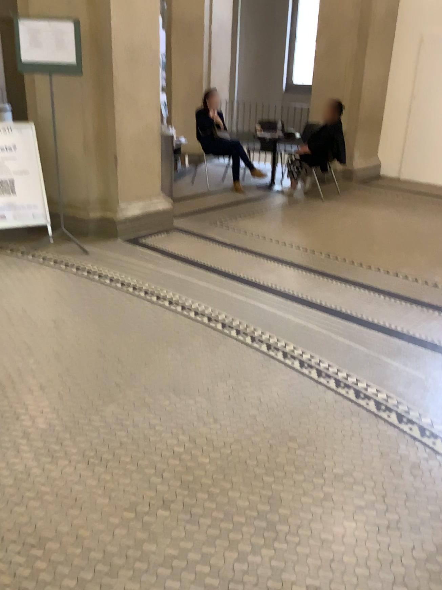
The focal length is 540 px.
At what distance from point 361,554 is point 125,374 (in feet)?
4.84

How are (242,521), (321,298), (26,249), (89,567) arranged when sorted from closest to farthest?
(89,567) < (242,521) < (321,298) < (26,249)

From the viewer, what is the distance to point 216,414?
257 centimetres

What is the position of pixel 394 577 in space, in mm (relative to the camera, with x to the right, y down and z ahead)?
(569, 925, 1782)

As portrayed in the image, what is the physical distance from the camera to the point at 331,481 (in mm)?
2184

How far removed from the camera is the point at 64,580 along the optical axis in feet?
5.65

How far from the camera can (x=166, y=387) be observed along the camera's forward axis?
2.77 m

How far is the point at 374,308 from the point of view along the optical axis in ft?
12.4

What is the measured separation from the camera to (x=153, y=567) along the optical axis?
1.78 m

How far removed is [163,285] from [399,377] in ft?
6.02

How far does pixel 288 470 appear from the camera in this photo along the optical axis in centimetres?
223

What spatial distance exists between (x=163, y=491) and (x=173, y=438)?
1.08 feet

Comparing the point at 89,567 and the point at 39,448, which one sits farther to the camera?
the point at 39,448

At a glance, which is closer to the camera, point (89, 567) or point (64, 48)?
point (89, 567)

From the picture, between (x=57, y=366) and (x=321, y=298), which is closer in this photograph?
(x=57, y=366)

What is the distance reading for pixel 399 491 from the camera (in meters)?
2.15

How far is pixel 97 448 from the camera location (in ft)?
7.58

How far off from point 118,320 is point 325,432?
61.2 inches

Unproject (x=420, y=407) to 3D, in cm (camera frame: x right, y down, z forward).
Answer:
(98, 55, 267)

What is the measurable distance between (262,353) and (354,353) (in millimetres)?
535

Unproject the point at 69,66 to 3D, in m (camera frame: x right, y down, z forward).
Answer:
(-1.18, -1.77, 4.19)

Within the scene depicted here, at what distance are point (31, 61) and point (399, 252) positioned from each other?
135 inches

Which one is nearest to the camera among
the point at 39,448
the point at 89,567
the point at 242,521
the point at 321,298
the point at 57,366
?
the point at 89,567
